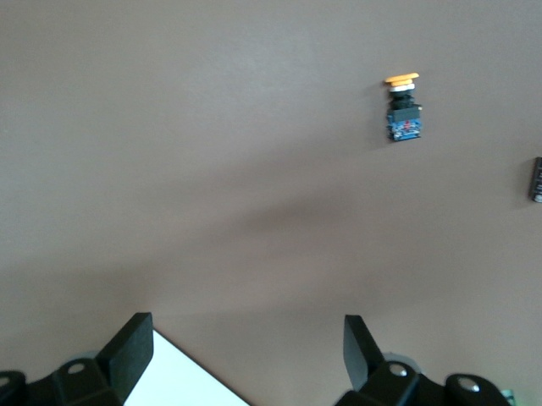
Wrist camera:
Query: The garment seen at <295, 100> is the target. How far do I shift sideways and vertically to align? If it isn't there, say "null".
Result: null
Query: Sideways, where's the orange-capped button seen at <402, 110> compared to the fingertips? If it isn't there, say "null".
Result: Roughly 6.9 in to the right for the orange-capped button seen at <402, 110>.
